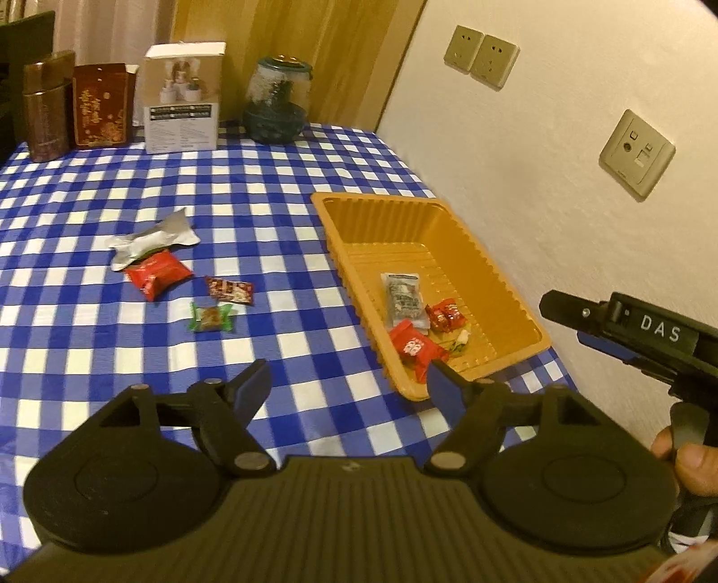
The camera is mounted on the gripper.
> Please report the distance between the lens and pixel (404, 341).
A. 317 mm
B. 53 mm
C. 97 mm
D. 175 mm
A
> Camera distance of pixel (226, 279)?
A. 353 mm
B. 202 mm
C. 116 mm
A
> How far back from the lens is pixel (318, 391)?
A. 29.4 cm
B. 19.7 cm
A
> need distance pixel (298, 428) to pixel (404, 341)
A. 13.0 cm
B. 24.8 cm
A
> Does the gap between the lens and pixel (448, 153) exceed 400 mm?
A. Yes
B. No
A
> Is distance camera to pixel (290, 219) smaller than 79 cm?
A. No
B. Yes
B
